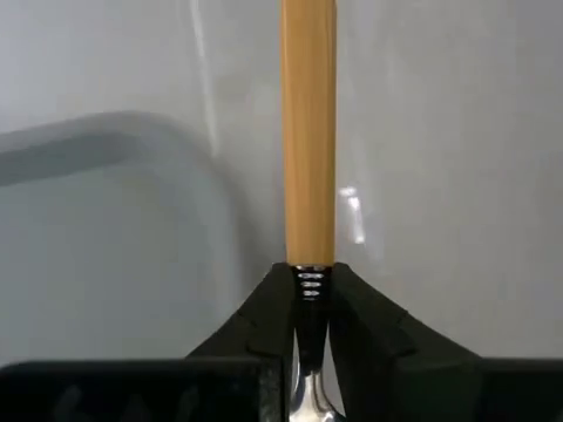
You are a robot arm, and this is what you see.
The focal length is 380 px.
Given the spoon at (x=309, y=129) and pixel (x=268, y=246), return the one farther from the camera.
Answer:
pixel (x=268, y=246)
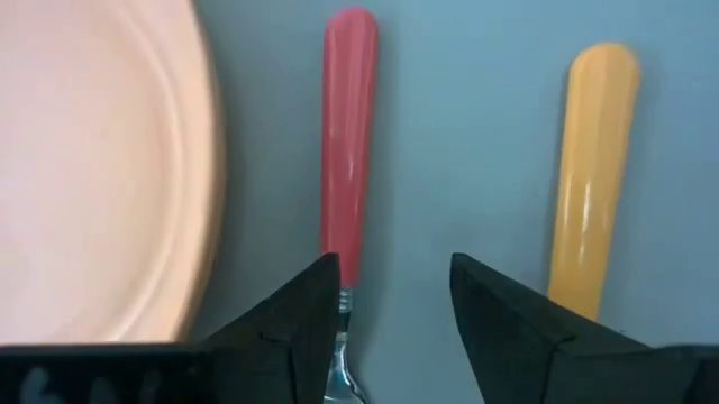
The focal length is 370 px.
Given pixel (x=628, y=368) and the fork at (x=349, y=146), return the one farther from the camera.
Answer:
the fork at (x=349, y=146)
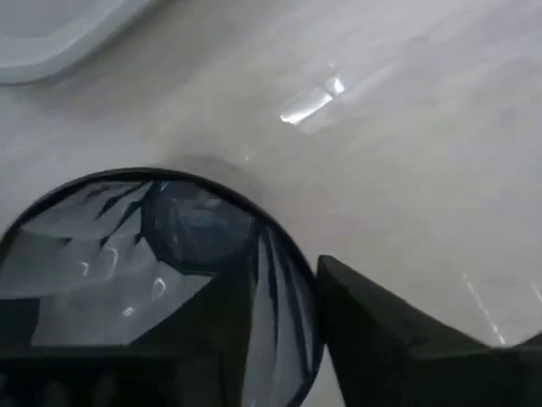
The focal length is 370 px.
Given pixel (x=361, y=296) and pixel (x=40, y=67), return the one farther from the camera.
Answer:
pixel (x=40, y=67)
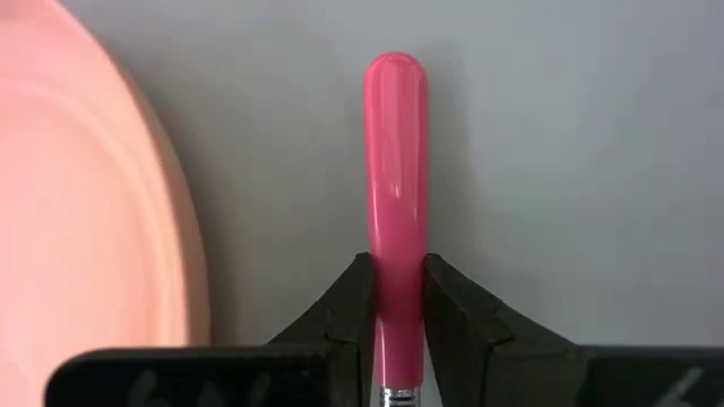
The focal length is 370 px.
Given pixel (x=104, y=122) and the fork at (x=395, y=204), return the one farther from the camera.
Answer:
pixel (x=104, y=122)
